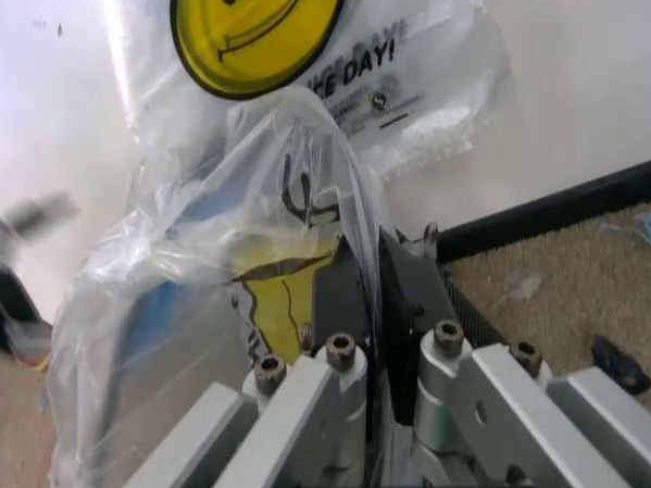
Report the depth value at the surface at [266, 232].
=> Roughly 6.4 in.
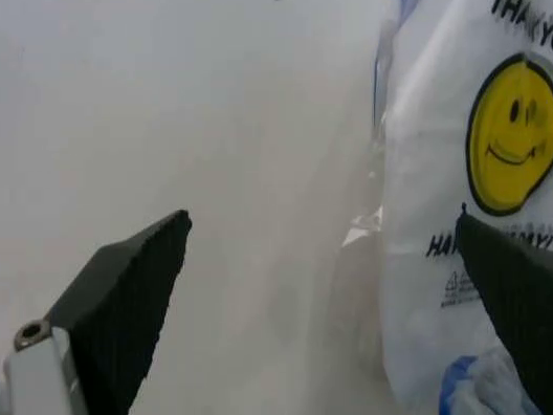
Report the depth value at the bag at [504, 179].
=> Roughly 12.8 in.
